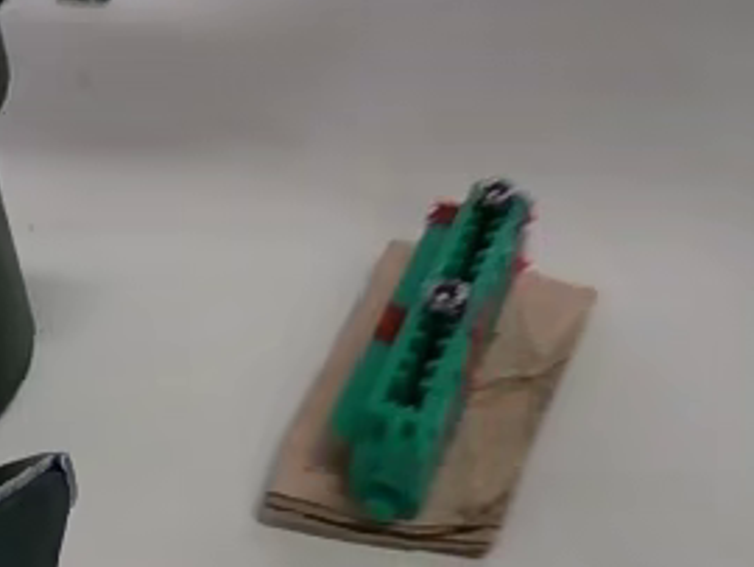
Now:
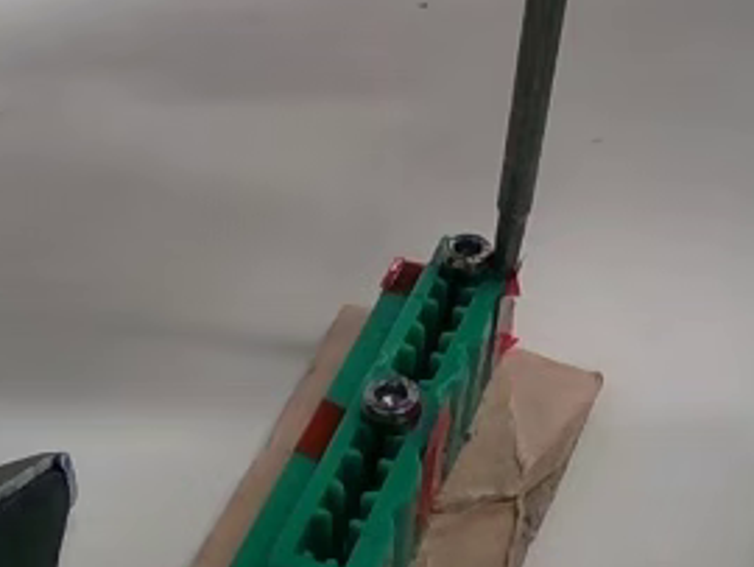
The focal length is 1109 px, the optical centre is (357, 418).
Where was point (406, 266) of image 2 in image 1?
[444, 207]
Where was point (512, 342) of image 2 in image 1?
[525, 265]
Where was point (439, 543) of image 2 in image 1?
[478, 409]
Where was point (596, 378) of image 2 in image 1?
[591, 292]
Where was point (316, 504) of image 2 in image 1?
[395, 369]
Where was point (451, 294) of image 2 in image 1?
[483, 223]
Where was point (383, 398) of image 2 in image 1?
[440, 295]
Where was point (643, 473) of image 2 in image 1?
[630, 363]
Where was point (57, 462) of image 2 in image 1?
on the gripper
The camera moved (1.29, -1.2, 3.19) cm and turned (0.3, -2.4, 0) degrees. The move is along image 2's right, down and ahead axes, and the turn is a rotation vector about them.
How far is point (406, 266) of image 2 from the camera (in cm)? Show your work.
Same point in image 1: (444, 207)
Lens distortion: small
Corrected for the turn = (444, 207) rotated by (-0.3, 2.4, 0) degrees = (491, 212)
Shift in x = 491 - 406 = 85 px
Pixels from centre = 491 - 357 = 134 px
Depth = (focal length * move right - pixels from centre * move ahead) / shift = (1109 * 1.29 - 134 * 3.19) / 85 = (1430.61 - 427.46) / 85 = 1003.15 / 85 = 11.8 cm
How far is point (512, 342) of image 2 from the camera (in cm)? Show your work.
Same point in image 1: (525, 265)
Lens distortion: small
Corrected for the turn = (525, 265) rotated by (-0.3, 2.4, 0) degrees = (573, 270)
Shift in y = 270 - 342 = -72 px
Pixels from centre = 270 - 418 = -148 px
Depth = (focal length * move down - pixels from centre * move ahead) / shift = (1109 * (-1.2) - (-148) * 3.19) / (-72) = (-1330.8 - (-472.12)) / (-72) = -858.68 / (-72) = 11.9 cm
